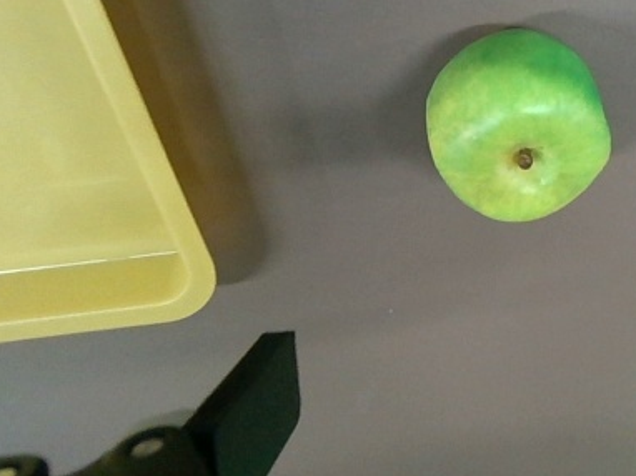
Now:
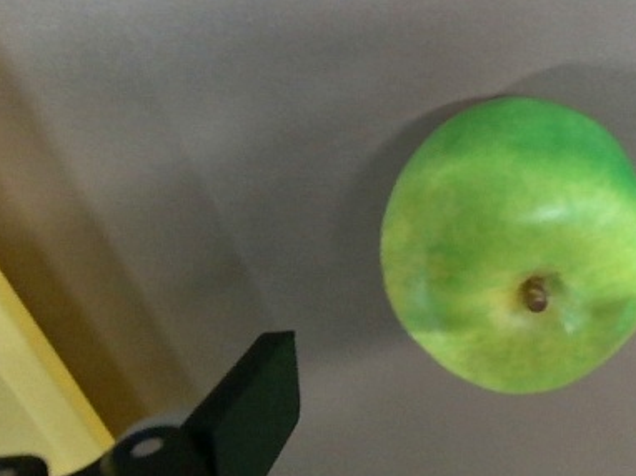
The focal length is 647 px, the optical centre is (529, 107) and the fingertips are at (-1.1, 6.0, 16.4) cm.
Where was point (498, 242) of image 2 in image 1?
[511, 121]
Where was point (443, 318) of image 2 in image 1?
[466, 164]
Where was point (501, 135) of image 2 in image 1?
[520, 56]
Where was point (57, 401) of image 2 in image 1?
[169, 173]
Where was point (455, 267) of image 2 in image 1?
[481, 133]
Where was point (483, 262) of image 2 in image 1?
[499, 132]
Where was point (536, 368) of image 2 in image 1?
[517, 204]
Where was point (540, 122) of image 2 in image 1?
[545, 51]
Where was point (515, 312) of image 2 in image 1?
[510, 167]
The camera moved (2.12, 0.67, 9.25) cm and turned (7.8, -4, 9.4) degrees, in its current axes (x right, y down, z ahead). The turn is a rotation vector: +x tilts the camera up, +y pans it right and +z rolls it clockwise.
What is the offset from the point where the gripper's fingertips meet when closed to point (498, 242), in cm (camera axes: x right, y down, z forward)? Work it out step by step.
Same point in image 1: (511, 121)
Lens distortion: small
Without the rotation = (511, 121) rotated by (-7.8, 4, -9.4) degrees = (566, 209)
Shift in x = 566 - 498 = 68 px
Pixels from centre = 566 - 529 = 37 px
Depth = (focal length * move right - pixels from centre * move ahead) / shift = (647 * 2.12 - 37 * 9.25) / 68 = (1371.64 - 342.25) / 68 = 1029.39 / 68 = 15.1 cm
Right of the camera = (x - centre x) * depth / focal length = (498 - 529) * 15.1 / 647 = -0.7 cm
Down from the camera = (y - centre y) * depth / focal length = (242 - 107) * 15.1 / 647 = 3.2 cm
Offset = (right, down, depth) - fingertips = (-0.7, 3.2, 15.1) - (-1.1, 6.0, 16.4) = (0.4, -2.8, -1.3) cm
Is that point where the fingertips would close? no
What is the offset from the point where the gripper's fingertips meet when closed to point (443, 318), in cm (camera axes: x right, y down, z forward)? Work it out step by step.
Same point in image 1: (466, 164)
Lens distortion: small
Without the rotation = (466, 164) rotated by (-7.8, 4, -9.4) degrees = (528, 260)
Shift in x = 528 - 443 = 85 px
Pixels from centre = 528 - 529 = -1 px
Depth = (focal length * move right - pixels from centre * move ahead) / shift = (647 * 2.12 - (-1) * 9.25) / 85 = (1371.64 - (-9.25)) / 85 = 1380.89 / 85 = 16.2 cm
Right of the camera = (x - centre x) * depth / focal length = (443 - 529) * 16.2 / 647 = -2.2 cm
Down from the camera = (y - centre y) * depth / focal length = (318 - 107) * 16.2 / 647 = 5.3 cm
Offset = (right, down, depth) - fingertips = (-2.2, 5.3, 16.2) - (-1.1, 6.0, 16.4) = (-1.1, -0.7, -0.2) cm
Is that point where the fingertips would close? yes
